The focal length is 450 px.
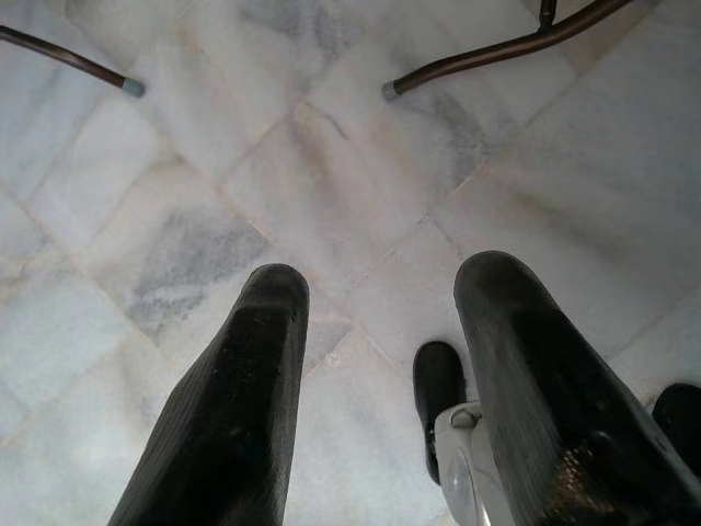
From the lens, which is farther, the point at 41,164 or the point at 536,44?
the point at 41,164

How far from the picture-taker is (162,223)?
722 millimetres

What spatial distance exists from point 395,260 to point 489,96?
0.929ft

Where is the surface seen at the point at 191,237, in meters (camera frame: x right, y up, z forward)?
(-0.253, 0.033, 0.712)

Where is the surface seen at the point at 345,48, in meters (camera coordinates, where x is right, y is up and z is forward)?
(-0.010, 0.329, 0.710)

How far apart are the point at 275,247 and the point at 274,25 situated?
0.359 meters

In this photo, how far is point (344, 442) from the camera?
655mm

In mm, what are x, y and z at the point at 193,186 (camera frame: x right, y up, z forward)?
(-252, 114, 720)

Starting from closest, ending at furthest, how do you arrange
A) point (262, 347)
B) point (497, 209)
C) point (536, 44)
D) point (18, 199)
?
point (262, 347)
point (536, 44)
point (497, 209)
point (18, 199)

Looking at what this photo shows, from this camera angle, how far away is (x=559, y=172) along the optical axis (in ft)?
2.157

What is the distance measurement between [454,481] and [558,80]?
596mm

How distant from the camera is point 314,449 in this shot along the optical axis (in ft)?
2.163

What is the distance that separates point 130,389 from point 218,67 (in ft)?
1.745

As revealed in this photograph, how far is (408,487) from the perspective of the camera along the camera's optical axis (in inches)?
25.18

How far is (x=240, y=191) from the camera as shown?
27.89 inches

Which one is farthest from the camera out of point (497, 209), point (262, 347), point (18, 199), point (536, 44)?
point (18, 199)

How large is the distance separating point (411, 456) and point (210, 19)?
2.471ft

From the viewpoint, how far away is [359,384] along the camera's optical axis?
659mm

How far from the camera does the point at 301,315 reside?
0.291 ft

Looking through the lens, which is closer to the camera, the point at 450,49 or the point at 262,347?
the point at 262,347

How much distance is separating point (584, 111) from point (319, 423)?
60.1cm

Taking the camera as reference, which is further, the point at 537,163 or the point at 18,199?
the point at 18,199

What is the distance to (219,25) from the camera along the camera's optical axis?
2.431 feet
